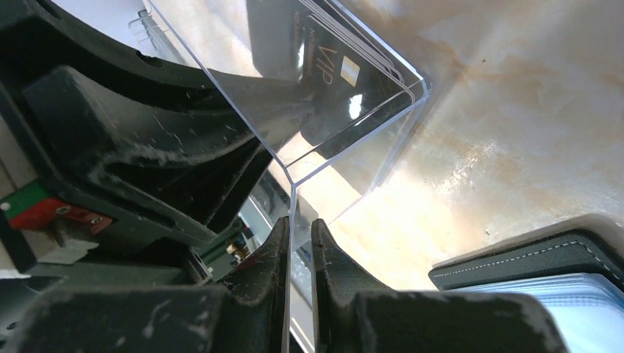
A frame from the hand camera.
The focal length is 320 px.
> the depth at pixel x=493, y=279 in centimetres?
Approx. 13.4 centimetres
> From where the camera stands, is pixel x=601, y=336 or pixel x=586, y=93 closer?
Pixel x=586, y=93
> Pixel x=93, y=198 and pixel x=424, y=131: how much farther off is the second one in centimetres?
Approx. 6.3 centimetres
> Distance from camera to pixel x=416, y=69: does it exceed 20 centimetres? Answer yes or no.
No
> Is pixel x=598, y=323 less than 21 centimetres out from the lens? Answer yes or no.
Yes
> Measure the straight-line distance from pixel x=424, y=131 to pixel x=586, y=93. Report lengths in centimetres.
Approx. 5.6 centimetres
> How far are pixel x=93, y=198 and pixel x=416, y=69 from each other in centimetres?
Approx. 10.5 centimetres
